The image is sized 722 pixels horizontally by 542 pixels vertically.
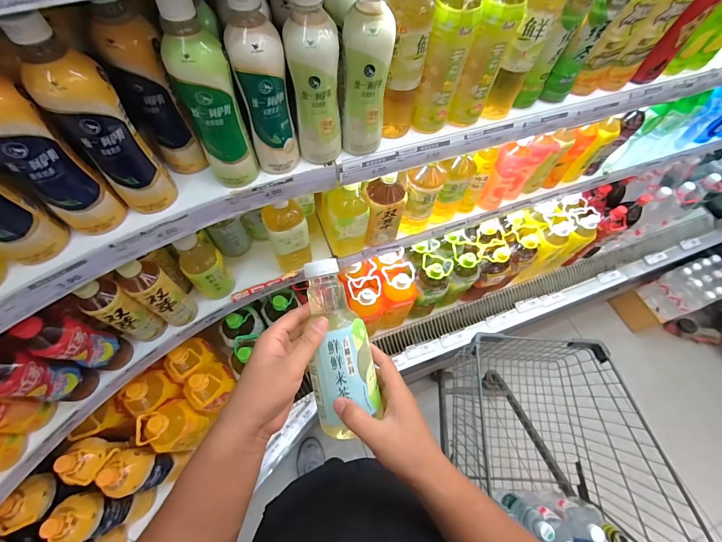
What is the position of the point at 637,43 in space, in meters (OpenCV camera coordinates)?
(0.473, -0.388, 0.542)

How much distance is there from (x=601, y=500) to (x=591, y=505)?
41mm

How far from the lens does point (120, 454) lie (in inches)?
26.51

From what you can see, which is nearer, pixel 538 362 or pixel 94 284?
pixel 94 284

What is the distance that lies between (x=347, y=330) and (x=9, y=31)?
38.0cm

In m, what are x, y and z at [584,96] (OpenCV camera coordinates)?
(0.419, -0.328, 0.596)

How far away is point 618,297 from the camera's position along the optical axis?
162.3cm

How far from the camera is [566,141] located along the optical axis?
74.8 cm

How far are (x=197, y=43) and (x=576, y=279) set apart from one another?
141.2 cm

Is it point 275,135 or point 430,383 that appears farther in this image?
point 430,383

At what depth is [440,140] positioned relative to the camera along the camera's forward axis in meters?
0.53

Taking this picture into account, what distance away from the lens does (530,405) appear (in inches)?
41.31

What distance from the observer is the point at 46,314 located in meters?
0.49

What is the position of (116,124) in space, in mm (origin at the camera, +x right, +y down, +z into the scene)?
(-254, -152, 330)

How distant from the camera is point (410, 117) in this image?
514mm

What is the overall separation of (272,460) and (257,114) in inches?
36.93

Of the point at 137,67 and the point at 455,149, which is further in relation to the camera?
the point at 455,149

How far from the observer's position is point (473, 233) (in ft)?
3.26

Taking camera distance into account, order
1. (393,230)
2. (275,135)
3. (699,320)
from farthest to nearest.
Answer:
(699,320) > (393,230) > (275,135)

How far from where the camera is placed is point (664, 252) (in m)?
1.33

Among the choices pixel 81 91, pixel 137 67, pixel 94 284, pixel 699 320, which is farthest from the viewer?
pixel 699 320

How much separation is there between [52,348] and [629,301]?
6.994 ft

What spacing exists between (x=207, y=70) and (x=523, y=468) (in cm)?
121.4
